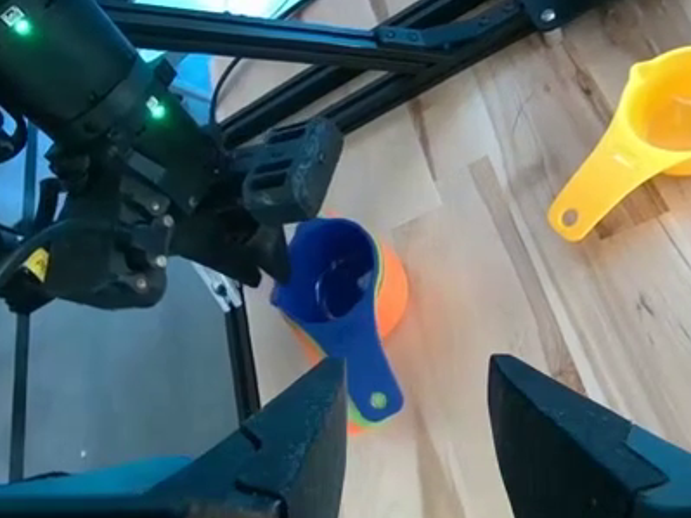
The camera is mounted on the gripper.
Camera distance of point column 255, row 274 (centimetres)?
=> It's about 37.3 cm away.
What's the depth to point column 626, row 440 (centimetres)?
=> I'd say 6.8 cm.
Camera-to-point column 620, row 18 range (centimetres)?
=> It's 39.9 cm away.
